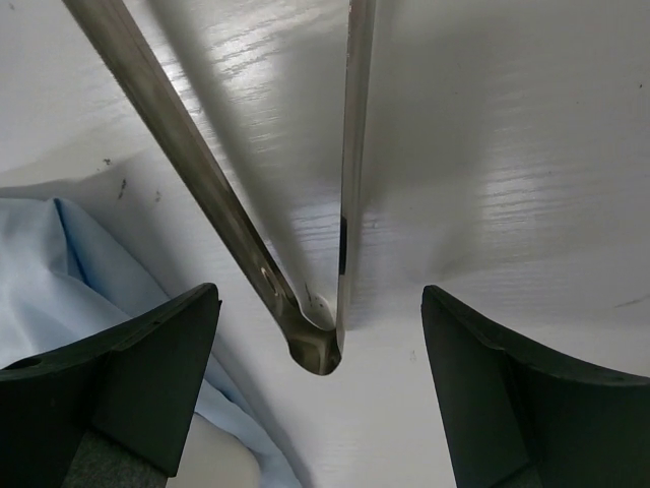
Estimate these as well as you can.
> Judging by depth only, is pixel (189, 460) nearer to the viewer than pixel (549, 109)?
No
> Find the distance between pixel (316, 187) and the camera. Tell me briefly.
Roughly 13.9 centimeters from the viewpoint.
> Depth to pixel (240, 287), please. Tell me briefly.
Depth: 17.2 centimeters.
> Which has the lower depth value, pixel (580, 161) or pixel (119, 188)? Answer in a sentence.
Pixel (580, 161) is closer to the camera.
